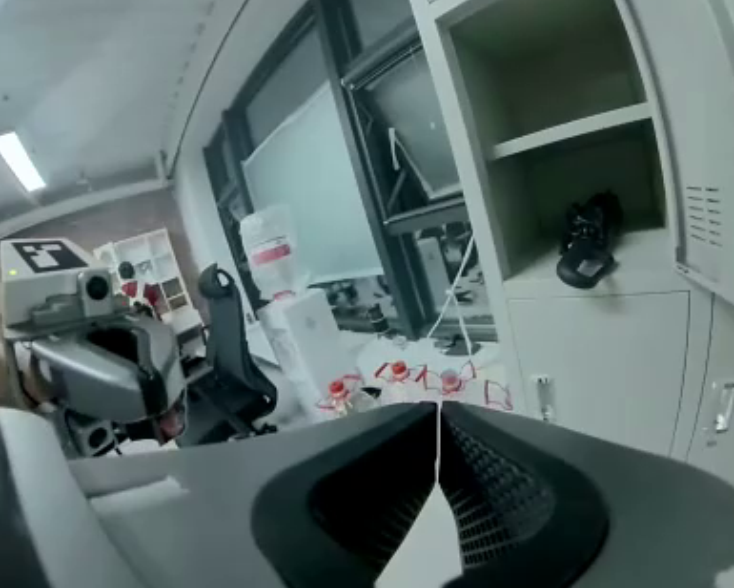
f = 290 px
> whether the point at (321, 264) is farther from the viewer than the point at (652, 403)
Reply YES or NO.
YES.
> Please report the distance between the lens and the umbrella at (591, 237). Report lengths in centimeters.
33.1 cm.
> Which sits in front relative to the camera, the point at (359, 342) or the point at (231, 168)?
The point at (359, 342).
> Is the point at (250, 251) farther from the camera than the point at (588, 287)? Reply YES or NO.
YES.
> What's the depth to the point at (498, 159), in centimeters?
40.9 cm.
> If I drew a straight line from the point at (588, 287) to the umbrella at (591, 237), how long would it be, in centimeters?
11.9 cm.
